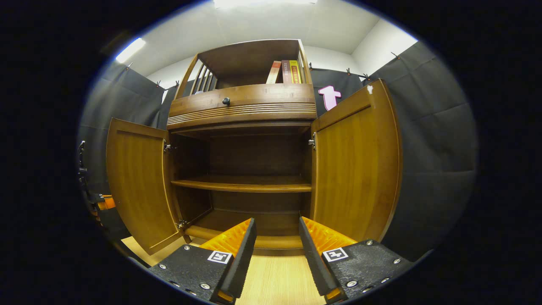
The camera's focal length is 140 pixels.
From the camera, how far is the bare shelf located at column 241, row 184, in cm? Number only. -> 46.0
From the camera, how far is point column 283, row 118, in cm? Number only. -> 38.7
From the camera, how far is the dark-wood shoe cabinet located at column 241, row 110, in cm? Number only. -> 39.6
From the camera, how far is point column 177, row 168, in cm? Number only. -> 47.0
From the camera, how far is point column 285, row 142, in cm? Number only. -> 75.4
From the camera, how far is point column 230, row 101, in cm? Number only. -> 40.2
